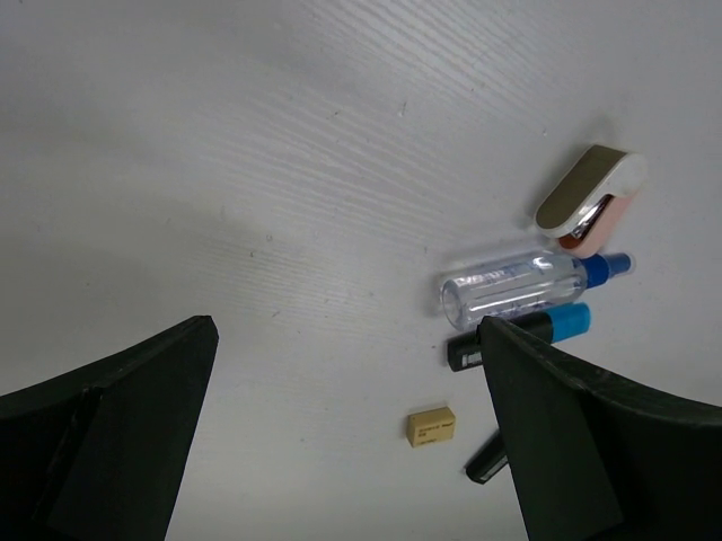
Measured left/right from the fingertips, the stapler located at [589, 195] sits 5in to the right.
Compared with the jaws, the tan block located at [431, 426] is off to the right.
The blue cap located at [571, 321] is located 9in from the end effector's fingertips.
From the lens, the tan block located at [431, 426] is about 12in away.
